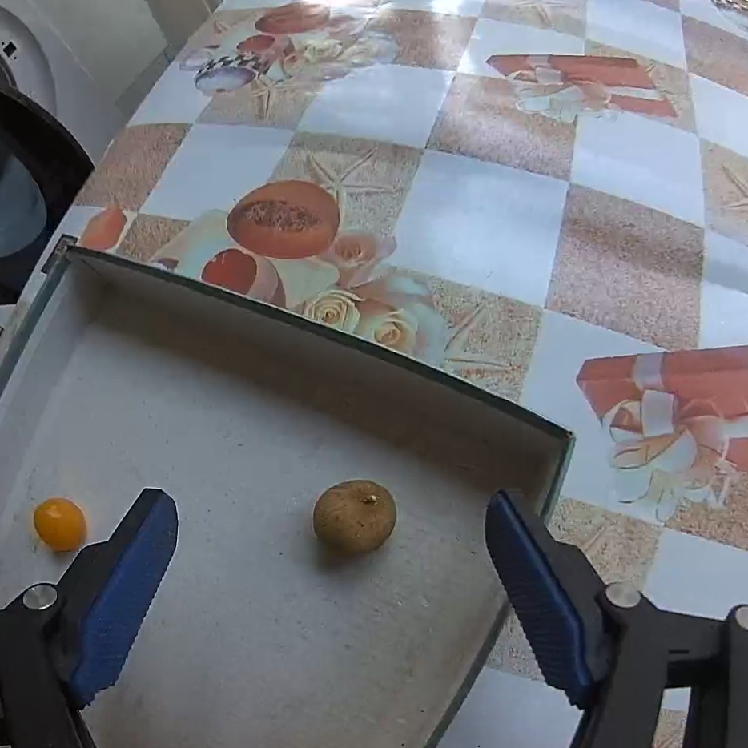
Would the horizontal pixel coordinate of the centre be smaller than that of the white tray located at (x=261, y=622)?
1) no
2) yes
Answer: 1)
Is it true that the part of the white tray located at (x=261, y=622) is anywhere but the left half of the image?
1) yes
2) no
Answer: 2)
